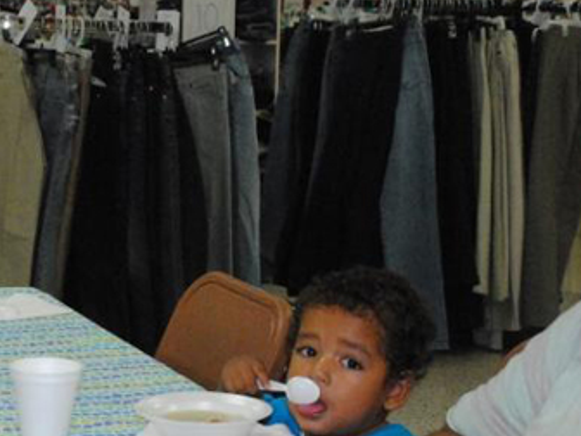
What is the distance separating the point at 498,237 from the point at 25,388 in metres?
4.03

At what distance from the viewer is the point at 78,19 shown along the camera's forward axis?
16.6ft

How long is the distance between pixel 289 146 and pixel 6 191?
1468 millimetres

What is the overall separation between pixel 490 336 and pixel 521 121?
34.7 inches

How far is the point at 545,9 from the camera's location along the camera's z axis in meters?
6.20

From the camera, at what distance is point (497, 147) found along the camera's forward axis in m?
5.63

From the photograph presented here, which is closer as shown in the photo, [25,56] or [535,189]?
[25,56]

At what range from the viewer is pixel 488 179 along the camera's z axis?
18.4 ft

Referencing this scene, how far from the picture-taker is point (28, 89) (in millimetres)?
4611

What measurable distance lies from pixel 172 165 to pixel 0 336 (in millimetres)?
2164

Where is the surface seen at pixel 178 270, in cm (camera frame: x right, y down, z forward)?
(-36, 17, 473)

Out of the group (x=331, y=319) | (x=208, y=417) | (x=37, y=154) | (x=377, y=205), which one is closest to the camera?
(x=208, y=417)

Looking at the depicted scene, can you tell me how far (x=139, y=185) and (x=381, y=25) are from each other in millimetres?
1317

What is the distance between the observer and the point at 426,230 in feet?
17.8

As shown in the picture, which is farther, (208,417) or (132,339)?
(132,339)

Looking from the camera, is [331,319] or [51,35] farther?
[51,35]

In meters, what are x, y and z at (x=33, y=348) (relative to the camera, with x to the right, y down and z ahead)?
(-0.44, 0.22, 2.50)

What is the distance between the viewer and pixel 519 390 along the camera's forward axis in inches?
73.2

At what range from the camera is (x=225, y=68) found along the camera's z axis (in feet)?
15.8

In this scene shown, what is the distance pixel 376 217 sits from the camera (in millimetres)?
5442

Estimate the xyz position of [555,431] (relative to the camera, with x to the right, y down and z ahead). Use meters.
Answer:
(0.30, 0.24, 1.67)

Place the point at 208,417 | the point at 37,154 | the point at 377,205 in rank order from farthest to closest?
the point at 377,205
the point at 37,154
the point at 208,417

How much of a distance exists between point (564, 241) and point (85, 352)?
3633mm
